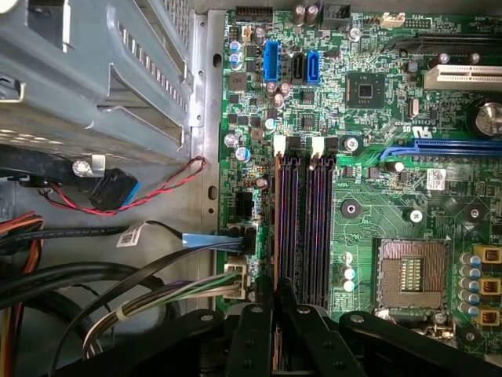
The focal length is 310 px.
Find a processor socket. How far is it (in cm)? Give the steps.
Pixel: (412, 271)
Edge pixels: (376, 273), (446, 274)
Span in pixels = sqrt((446 - 376)^2 + (274 - 273)^2) = 70 px
True span: about 4.3 cm
Distance = focal length * true span / span in pixels = 310 * 4.3 / 70 = 19.0 cm
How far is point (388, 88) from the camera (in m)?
0.185
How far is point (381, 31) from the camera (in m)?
0.185
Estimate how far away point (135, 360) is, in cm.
7.9
